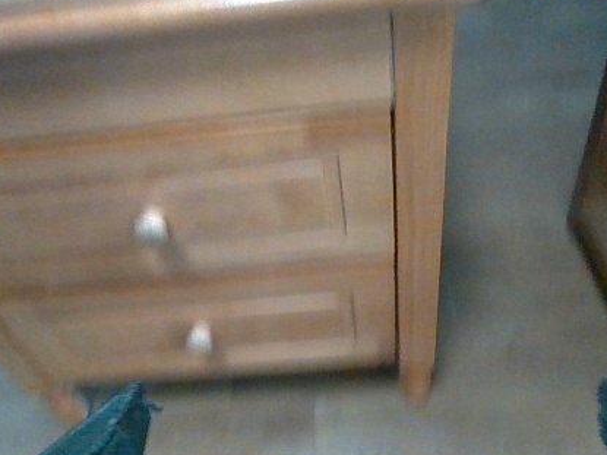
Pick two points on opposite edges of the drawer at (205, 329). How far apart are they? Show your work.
Physical span: about 37.3 cm
Endpoints: (22, 347), (393, 312)
Span in the image = sqrt((393 - 22)^2 + (347 - 312)^2) = 373 px
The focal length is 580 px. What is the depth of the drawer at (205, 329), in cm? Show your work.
Distance from the camera = focal length * physical span / span in the image = 580 * 37.3 / 373 = 58.0 cm
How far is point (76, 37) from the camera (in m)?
0.34
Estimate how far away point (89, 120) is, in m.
0.39
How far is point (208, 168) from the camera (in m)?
0.43
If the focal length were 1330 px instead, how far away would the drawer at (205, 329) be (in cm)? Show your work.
Distance from the camera = focal length * physical span / span in the image = 1330 * 37.3 / 373 = 133.0 cm
